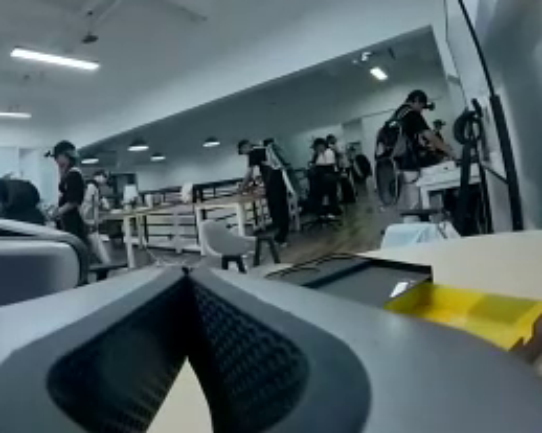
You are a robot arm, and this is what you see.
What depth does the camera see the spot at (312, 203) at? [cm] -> 517.0
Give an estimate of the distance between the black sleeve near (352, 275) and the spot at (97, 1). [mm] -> 4189
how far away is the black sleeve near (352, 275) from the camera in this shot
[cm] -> 66.5
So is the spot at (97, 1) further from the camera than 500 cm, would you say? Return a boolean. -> False
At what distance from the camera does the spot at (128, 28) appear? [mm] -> 3666
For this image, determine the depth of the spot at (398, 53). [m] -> 4.533
